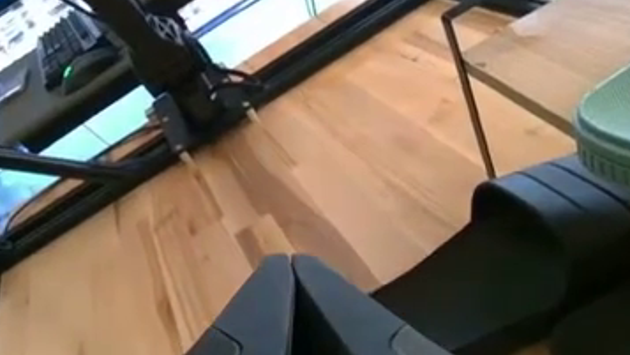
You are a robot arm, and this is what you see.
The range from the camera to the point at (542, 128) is 522 millimetres.
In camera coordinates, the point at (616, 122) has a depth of 246 millimetres.
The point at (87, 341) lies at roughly 551 millimetres from the camera.
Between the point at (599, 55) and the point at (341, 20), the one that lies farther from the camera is the point at (341, 20).
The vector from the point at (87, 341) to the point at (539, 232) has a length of 427 millimetres.
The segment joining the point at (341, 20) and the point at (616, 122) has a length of 622 millimetres.
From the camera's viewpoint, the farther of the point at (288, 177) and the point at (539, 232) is the point at (288, 177).
